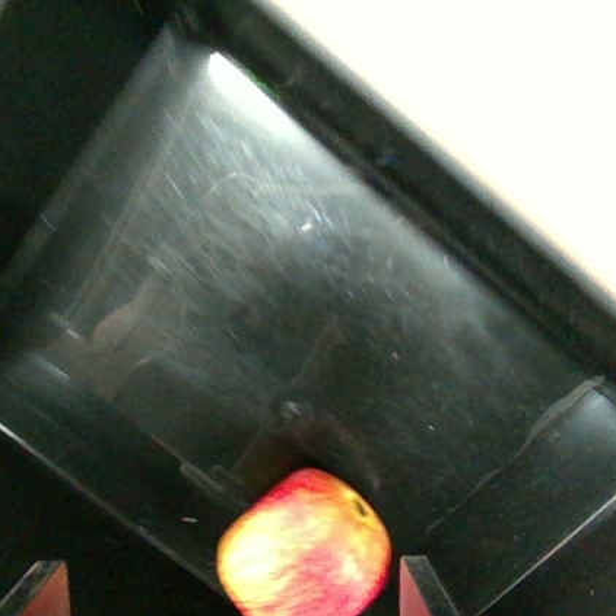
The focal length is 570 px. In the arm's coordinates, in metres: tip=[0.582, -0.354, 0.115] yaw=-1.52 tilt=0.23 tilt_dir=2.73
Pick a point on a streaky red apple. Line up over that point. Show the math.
Streaky red apple: pixel (304, 556)
Where the gripper would land: (277, 410)
Offset right in the picture: about 0.016 m
Offset up in the picture: about -0.047 m
Picture right, in the arm's axes = (cos(yaw), sin(yaw)) = (cos(-1.52), sin(-1.52)) = (0.051, -0.999)
Picture up, in the arm's axes = (-sin(yaw), cos(yaw)) = (0.999, 0.051)
Move = offset right * picture right + offset up * picture up = 0.016 * (0.051, -0.999) + (-0.047) * (0.999, 0.051) = (-0.046, -0.018) m
Target = tip + move = (0.582, -0.354) + (-0.046, -0.018) = (0.536, -0.372) m
Length of the move = sqrt((-0.046)^2 + (-0.018)^2) = 0.049 m
Lined up before moving (within 0.02 m)? 0.049 >= 0.02, so no
